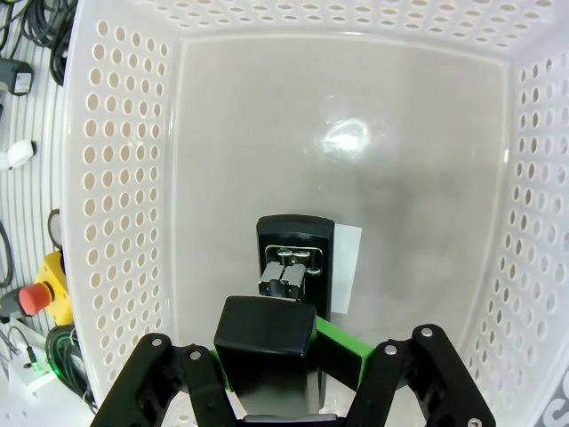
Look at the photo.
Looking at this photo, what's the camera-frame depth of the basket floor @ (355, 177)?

158 mm

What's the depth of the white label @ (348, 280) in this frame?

169 mm

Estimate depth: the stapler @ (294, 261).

124 mm

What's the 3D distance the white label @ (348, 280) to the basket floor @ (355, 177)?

55 mm

